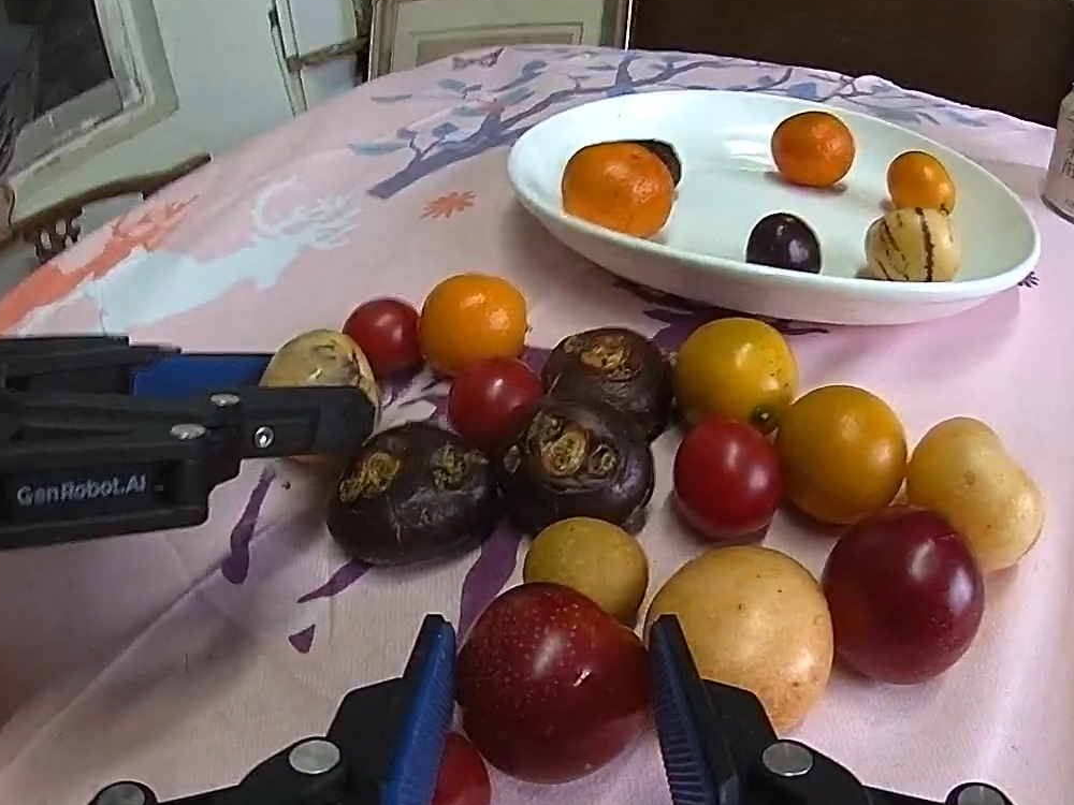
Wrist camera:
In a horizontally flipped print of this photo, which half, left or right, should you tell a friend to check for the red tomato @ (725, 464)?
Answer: left
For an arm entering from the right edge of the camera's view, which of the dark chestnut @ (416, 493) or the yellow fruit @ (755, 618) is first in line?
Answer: the yellow fruit
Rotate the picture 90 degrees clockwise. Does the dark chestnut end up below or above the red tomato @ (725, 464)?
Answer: above
